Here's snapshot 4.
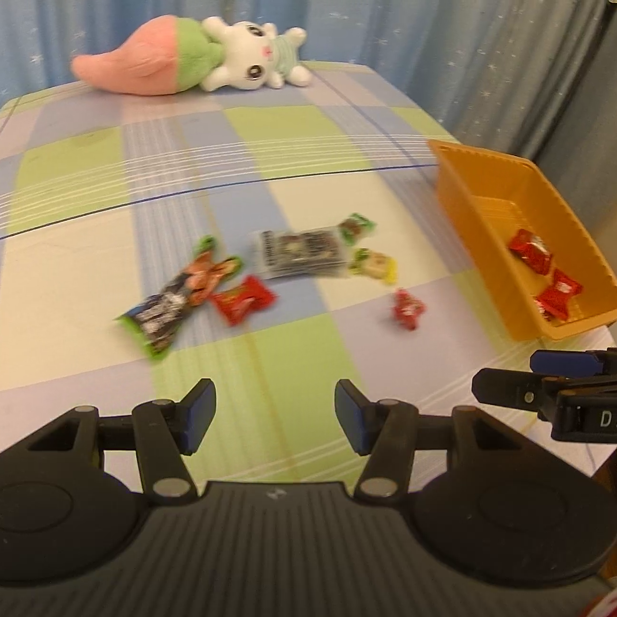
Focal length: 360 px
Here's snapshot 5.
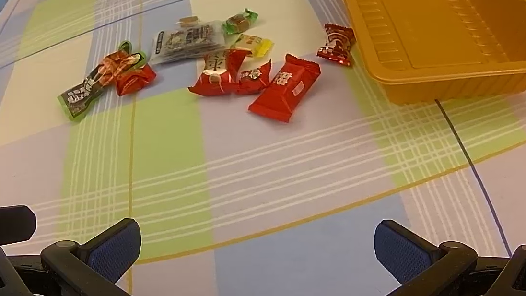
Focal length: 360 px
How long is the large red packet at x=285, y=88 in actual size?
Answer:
6.5cm
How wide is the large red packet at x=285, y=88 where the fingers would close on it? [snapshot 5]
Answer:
3.2cm
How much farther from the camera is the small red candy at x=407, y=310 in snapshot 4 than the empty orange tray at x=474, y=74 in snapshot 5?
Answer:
4.6cm
